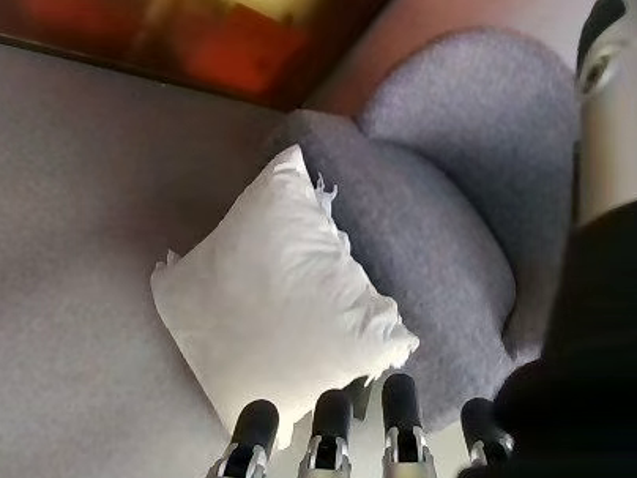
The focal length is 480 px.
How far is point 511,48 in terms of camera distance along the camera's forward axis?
1.117 m

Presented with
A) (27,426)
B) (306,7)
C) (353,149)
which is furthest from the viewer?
(306,7)

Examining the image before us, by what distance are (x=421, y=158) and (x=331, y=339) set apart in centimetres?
63.7

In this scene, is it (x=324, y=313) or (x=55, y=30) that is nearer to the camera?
(x=324, y=313)

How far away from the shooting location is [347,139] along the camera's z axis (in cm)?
96.0

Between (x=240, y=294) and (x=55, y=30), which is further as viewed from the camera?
(x=55, y=30)

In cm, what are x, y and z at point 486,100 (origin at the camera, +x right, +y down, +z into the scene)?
(40.4, -33.0, 116.2)

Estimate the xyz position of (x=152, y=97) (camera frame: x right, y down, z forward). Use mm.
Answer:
(-401, -343, 1281)

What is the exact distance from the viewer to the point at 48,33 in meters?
1.165

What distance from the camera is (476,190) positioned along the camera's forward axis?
1.288 m

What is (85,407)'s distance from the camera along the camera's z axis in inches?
29.33

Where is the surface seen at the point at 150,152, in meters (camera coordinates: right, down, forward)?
(-0.372, -0.191, 1.163)

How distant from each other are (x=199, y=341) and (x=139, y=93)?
0.707m

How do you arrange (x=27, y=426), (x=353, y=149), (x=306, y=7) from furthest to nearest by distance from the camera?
(x=306, y=7) > (x=353, y=149) > (x=27, y=426)

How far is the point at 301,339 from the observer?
73.8cm

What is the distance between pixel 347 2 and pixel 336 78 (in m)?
0.260

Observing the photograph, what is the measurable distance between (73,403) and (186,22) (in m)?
0.969

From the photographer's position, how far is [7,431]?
2.190ft

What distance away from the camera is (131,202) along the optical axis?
1038mm

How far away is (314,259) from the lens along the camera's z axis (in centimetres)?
76.7

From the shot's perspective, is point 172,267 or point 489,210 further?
point 489,210

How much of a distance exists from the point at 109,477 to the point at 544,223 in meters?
1.070

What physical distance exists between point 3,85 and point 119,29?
0.328 metres
